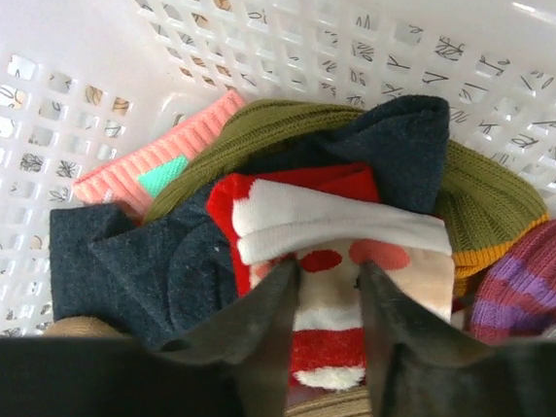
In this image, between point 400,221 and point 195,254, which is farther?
point 195,254

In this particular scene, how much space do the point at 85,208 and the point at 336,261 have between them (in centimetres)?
10.5

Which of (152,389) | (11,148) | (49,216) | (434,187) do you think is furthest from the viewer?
(49,216)

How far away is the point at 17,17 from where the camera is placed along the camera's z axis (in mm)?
140

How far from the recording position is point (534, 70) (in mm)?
90

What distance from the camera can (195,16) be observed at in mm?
135

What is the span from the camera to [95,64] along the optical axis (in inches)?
6.54

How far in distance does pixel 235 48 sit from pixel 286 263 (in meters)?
0.073

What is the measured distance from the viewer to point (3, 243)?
17.2 cm

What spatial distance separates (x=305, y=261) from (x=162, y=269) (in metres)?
0.058

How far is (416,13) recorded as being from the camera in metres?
0.091

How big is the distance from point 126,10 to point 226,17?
0.043 m

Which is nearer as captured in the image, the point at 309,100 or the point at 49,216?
the point at 309,100

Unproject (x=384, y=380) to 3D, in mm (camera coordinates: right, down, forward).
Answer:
(21, 34, 80)

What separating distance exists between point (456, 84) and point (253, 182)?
68 millimetres

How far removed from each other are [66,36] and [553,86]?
0.151 m

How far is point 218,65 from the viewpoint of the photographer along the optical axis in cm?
16.0

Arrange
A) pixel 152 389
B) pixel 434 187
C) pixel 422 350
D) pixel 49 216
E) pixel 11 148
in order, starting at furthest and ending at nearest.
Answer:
pixel 49 216, pixel 11 148, pixel 434 187, pixel 422 350, pixel 152 389

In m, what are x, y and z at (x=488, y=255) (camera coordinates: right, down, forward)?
(0.076, 0.017, 0.143)

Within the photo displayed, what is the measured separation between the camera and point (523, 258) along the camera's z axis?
0.139 meters

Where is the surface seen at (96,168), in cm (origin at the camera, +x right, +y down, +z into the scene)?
(-7.3, -1.6, 18.2)

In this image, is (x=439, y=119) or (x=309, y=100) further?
(x=309, y=100)

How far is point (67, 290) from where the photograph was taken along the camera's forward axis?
7.04 inches
